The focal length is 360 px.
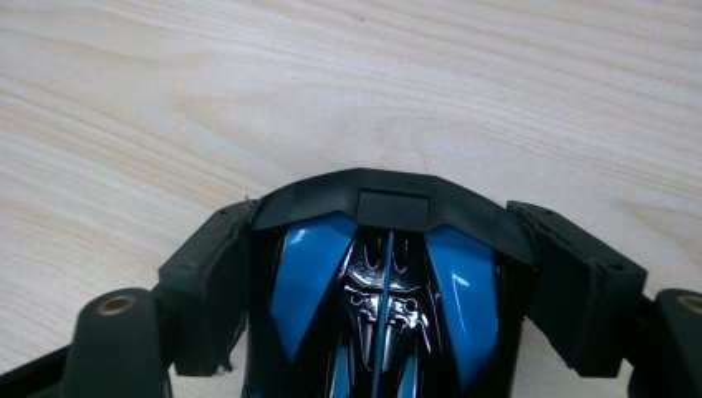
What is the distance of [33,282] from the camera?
0.120m

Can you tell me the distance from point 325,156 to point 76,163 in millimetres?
91

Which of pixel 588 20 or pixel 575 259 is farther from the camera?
pixel 588 20

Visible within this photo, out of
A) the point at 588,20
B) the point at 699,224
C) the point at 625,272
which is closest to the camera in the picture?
the point at 625,272

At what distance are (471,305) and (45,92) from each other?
170 millimetres

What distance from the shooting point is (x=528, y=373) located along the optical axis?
0.105 m

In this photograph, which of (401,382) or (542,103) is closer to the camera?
(401,382)

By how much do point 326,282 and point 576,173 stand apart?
96mm

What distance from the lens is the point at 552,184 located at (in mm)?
119

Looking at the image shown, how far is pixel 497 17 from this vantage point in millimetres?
137

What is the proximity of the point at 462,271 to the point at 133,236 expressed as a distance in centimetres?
10.9

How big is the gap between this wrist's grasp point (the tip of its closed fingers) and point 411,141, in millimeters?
32

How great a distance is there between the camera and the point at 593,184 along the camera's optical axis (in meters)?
0.118

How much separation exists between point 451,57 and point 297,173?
72 millimetres

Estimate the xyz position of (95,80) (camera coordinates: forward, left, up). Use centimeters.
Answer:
(13.9, 10.0, 4.6)

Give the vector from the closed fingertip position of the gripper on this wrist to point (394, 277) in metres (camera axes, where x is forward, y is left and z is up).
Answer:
(-0.037, 0.000, -0.010)

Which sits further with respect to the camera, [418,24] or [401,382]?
[418,24]

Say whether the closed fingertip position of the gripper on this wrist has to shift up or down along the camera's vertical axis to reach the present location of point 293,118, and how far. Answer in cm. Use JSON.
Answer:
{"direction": "up", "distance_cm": 3.5}

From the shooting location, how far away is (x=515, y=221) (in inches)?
3.14

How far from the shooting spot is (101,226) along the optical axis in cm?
12.4

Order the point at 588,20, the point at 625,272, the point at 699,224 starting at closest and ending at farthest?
the point at 625,272
the point at 699,224
the point at 588,20

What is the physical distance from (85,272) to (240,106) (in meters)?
0.077

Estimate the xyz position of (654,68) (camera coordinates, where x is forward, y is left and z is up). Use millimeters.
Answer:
(128, -109, 46)

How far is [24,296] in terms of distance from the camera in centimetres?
11.9

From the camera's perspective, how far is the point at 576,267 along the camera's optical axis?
6.7 cm

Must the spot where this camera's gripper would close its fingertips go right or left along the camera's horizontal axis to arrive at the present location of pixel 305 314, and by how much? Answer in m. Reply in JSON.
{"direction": "left", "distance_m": 0.018}

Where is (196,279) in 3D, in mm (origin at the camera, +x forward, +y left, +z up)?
(62, 27, -14)
